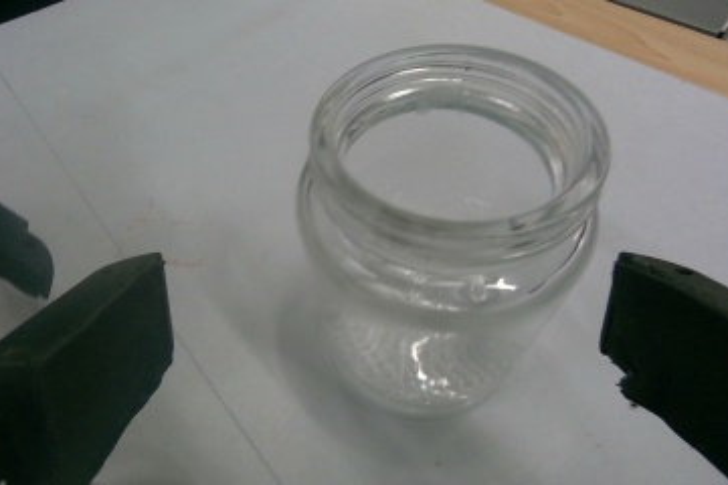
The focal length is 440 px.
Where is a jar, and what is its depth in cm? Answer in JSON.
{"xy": [433, 344], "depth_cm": 17.0}
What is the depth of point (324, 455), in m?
0.149
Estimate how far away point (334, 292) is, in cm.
18.6
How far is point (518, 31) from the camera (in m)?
0.294
